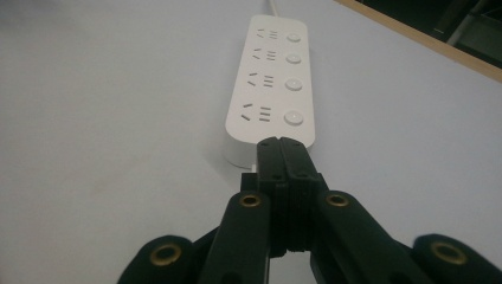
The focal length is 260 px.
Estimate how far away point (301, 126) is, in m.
0.191
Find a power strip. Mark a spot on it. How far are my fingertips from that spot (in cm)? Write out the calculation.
Where the fingertips would meet: at (270, 161), depth ≈ 11.2 cm
Power strip: at (269, 88), depth ≈ 21.5 cm
Forward = object depth - fingertip depth = 21.5 - 11.2 = 10.3 cm
Right of the fingertips ≈ 0.7 cm
Down from the fingertips ≈ -5.4 cm
Distance = √(forward² + right² + down²) = √(10.3² + 0.7² + (-5.4)²) = 11.7 cm
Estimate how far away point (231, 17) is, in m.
0.353
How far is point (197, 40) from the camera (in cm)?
30.8
